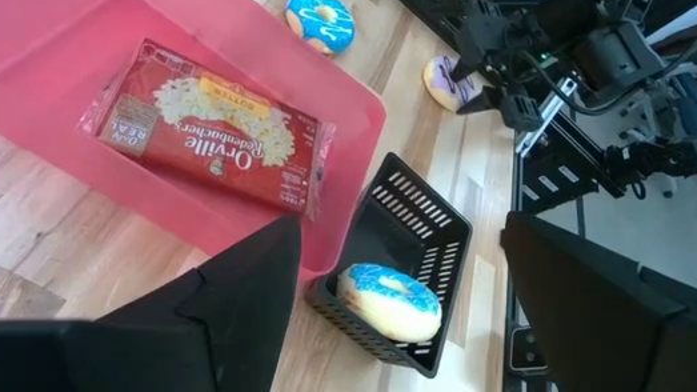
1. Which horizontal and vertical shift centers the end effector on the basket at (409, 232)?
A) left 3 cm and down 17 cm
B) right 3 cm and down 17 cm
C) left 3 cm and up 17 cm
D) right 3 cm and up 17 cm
B
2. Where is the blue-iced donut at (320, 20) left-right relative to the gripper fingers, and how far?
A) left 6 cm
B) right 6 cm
A
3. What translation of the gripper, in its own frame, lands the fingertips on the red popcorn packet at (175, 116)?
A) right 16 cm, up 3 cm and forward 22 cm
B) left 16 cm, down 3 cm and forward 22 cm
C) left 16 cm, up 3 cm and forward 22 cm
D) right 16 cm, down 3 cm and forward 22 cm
B
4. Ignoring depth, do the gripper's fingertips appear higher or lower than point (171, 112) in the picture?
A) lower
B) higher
A
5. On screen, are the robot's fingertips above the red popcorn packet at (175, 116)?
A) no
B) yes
A
